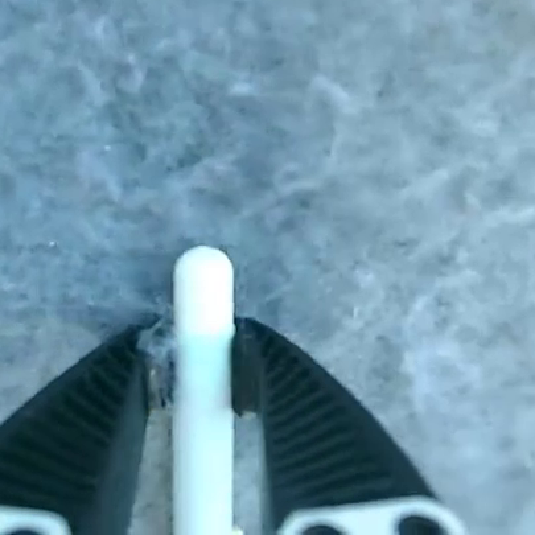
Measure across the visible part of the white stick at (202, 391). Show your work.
Real span ≈ 1.2 cm
Opposite edges: (175, 391), (230, 391)
Apparent span = 230 − 175 = 55 px
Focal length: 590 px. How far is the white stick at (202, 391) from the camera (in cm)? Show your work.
Depth = focal length × real span ÷ apparent span = 590 × 1.2 ÷ 55 = 12.9 cm
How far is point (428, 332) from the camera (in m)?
0.137
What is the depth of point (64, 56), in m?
0.122
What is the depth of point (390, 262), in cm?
13.3
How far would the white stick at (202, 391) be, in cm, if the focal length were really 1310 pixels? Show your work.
Depth = focal length × real span ÷ apparent span = 1310 × 1.2 ÷ 55 = 28.6 cm
